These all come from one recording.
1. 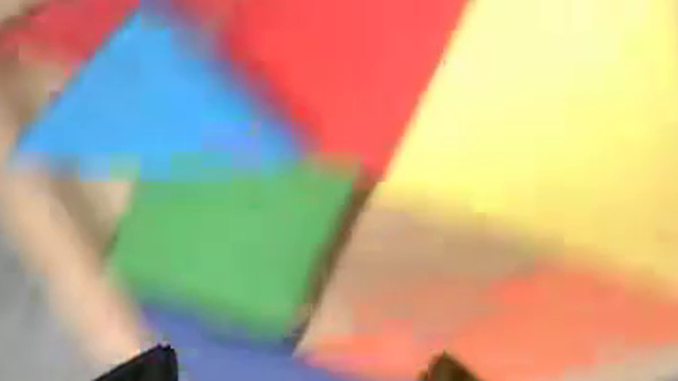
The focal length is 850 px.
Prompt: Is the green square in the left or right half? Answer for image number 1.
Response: left

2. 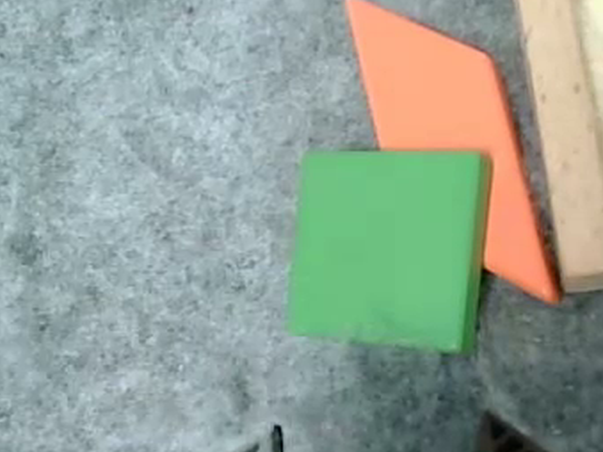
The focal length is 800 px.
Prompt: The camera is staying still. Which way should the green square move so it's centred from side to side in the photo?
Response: left

